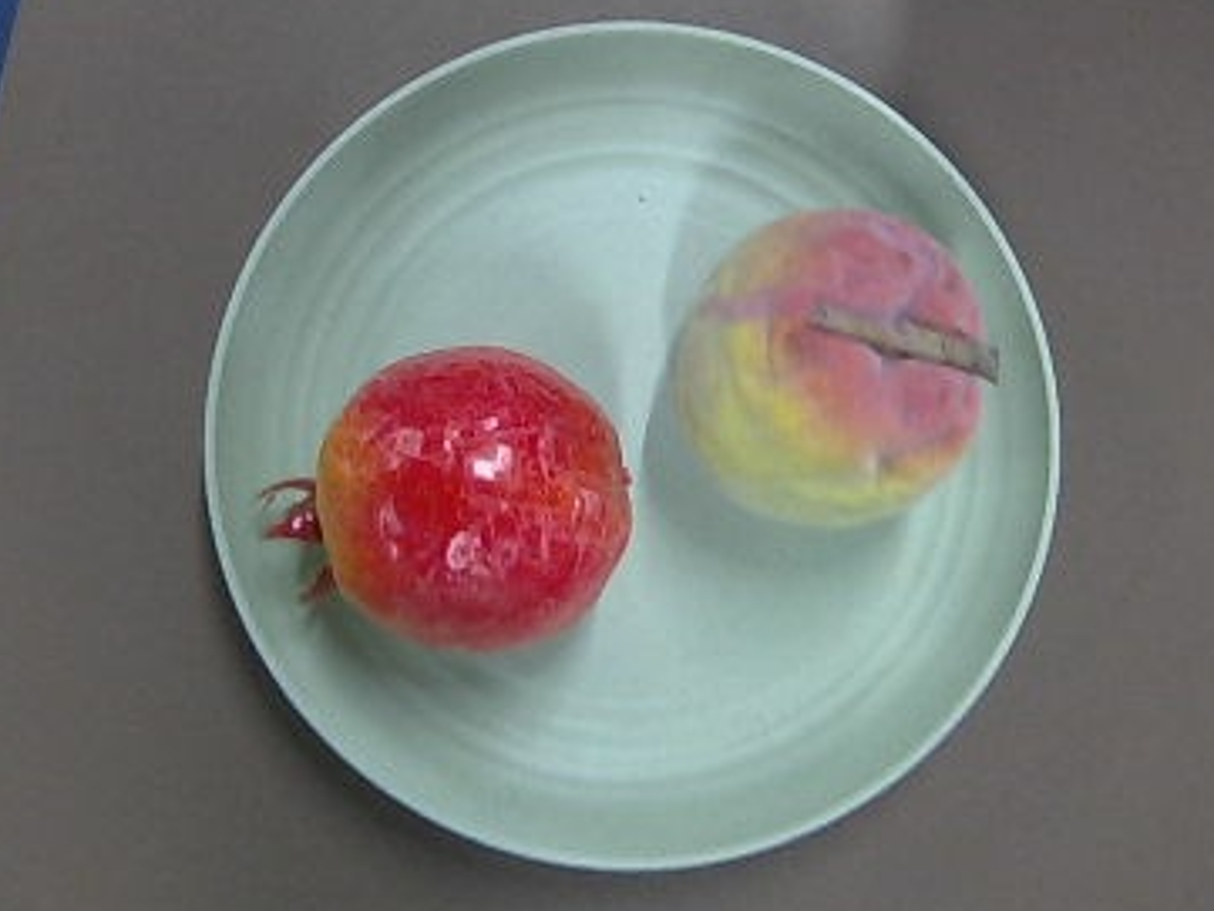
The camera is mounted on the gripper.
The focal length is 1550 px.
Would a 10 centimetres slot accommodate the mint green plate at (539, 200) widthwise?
No
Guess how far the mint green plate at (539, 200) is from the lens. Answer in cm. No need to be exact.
The camera is 43 centimetres from the mint green plate at (539, 200).
